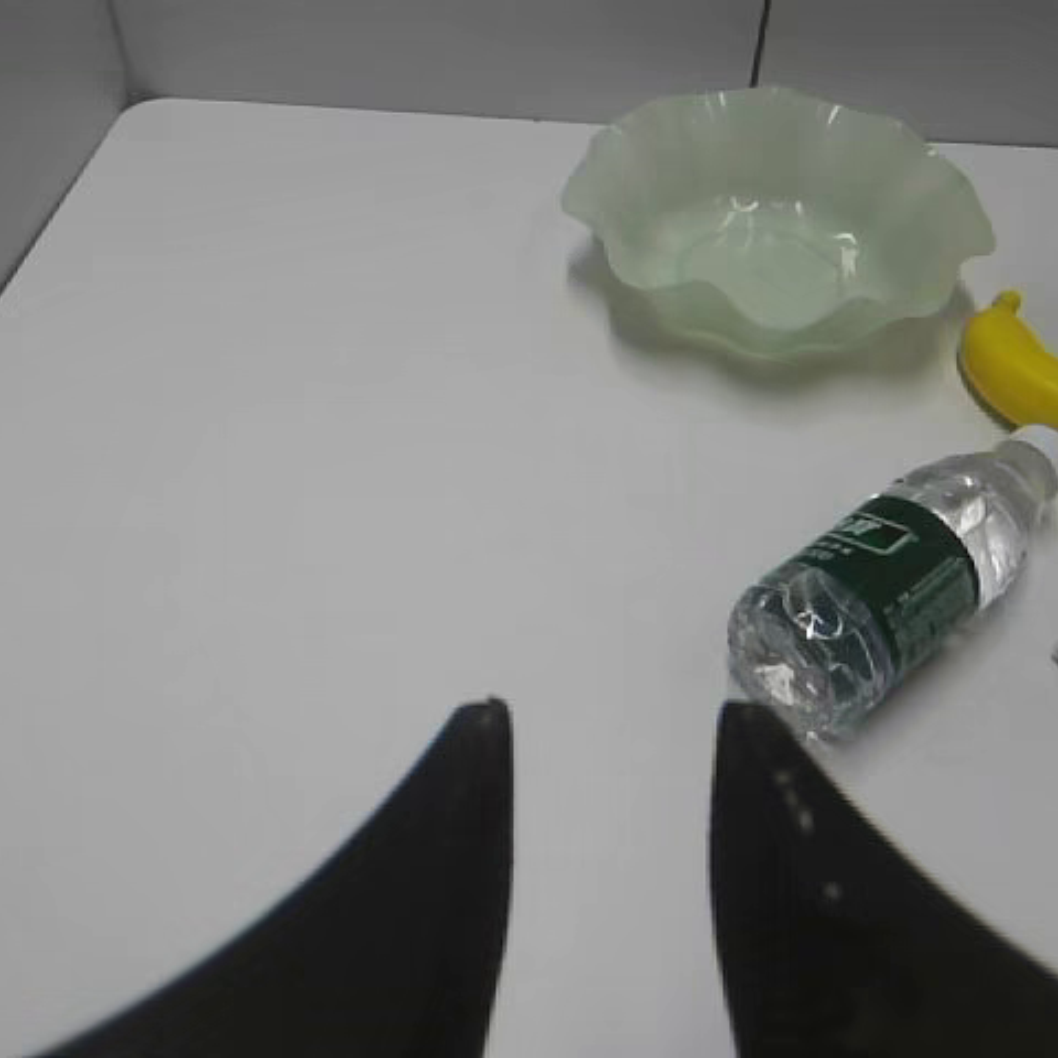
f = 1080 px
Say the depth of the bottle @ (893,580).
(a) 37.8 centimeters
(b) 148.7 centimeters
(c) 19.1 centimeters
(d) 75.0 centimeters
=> (a)
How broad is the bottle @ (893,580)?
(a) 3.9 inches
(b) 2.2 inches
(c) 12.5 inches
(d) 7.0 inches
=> (b)
